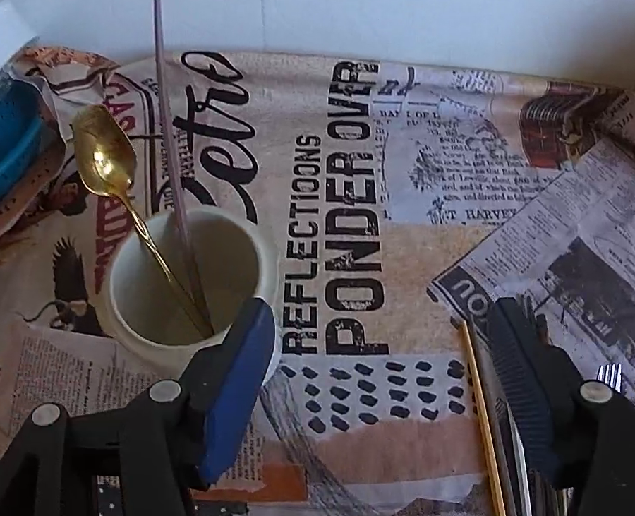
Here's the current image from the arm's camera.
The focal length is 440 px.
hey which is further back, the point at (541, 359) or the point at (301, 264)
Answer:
the point at (301, 264)
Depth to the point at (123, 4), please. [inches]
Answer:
around 13.4 inches
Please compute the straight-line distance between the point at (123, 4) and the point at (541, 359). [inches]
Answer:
around 17.3 inches
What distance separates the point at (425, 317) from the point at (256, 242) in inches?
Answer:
around 5.6 inches
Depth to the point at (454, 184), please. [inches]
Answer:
around 14.3 inches
